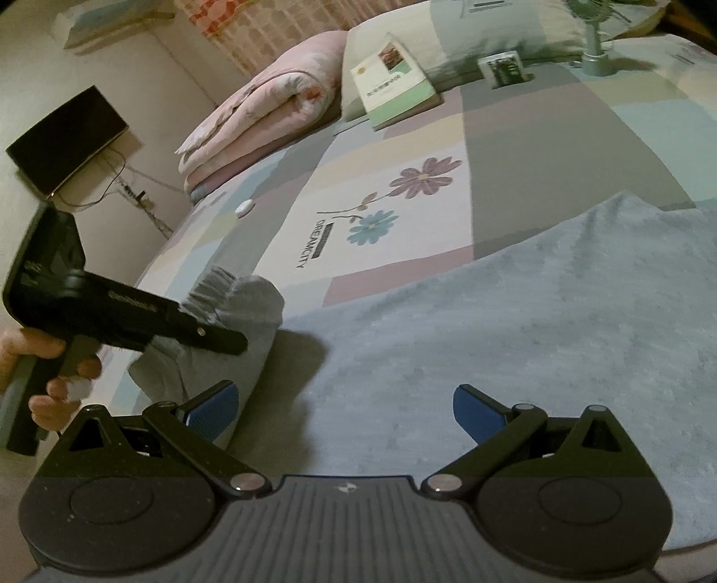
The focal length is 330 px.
Tell me if the light grey-blue garment at (x=515, y=323) is beyond 40 centimeters from the camera.
No
Give the depth of the small box at (x=503, y=67) relative to the camera. (Unit: centimeters)
I'd say 45 centimeters.
For this image, determine the depth of the green book at (x=395, y=80). (Unit: centimeters)
Its depth is about 63 centimeters.
How far away from the viewer does the folded pink quilt at (x=265, y=112) sit, in centimeters?
94 centimeters or so.
From the small box at (x=503, y=67), how far is point (x=343, y=293), in centimeters?
Roughly 54 centimeters.
Does the gap between the lens and point (x=288, y=192) exceed 47 centimeters?
Yes
How distant is the folded pink quilt at (x=265, y=112) from the green book at (x=395, y=80), in centimeters?
I get 51 centimeters.
